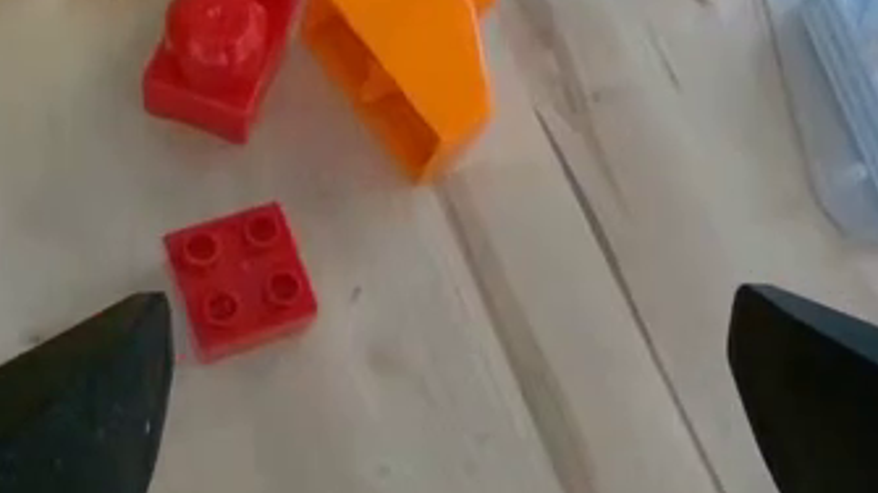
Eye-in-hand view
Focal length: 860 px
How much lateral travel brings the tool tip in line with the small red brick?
Left by 1.9 inches.

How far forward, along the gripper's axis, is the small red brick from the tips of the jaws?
Around 3.9 inches.

